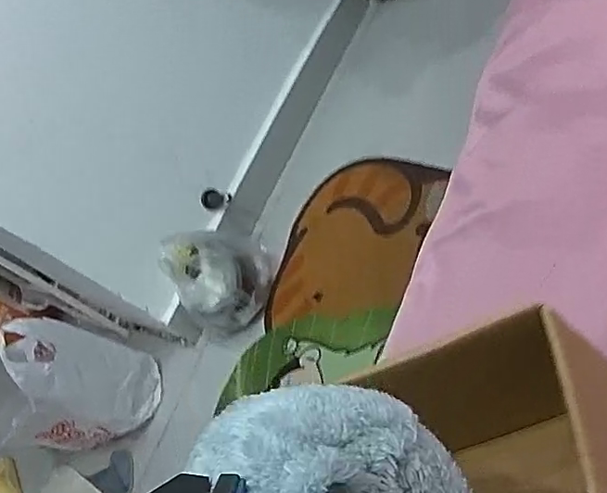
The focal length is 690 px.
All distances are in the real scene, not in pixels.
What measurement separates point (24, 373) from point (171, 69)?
0.623 metres

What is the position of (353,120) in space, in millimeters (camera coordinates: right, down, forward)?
(100, -254, 1372)

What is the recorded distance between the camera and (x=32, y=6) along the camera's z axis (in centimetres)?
109.5

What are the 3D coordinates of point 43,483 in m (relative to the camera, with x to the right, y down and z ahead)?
(-0.600, 0.533, 1.443)

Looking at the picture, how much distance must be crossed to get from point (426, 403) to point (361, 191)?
3.175ft

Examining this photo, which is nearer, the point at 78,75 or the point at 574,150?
the point at 574,150

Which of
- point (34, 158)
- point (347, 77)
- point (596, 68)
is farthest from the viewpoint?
point (347, 77)

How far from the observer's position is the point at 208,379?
123.4 centimetres

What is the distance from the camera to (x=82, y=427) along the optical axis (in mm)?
1221

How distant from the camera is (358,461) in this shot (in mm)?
137

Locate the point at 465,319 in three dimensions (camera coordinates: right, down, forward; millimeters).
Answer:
(84, 37, 351)

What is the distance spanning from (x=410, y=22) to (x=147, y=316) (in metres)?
0.820

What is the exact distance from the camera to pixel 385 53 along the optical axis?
1430mm

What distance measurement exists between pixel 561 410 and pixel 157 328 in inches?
46.04

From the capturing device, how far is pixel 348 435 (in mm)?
142

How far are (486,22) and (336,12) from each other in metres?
0.388

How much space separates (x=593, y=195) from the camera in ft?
1.101

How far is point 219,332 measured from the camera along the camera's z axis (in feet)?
4.103

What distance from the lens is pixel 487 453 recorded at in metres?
0.294

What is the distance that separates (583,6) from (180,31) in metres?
1.012

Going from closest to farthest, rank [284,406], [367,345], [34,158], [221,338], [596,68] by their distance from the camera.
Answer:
[284,406], [596,68], [367,345], [34,158], [221,338]

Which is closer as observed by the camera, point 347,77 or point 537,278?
point 537,278
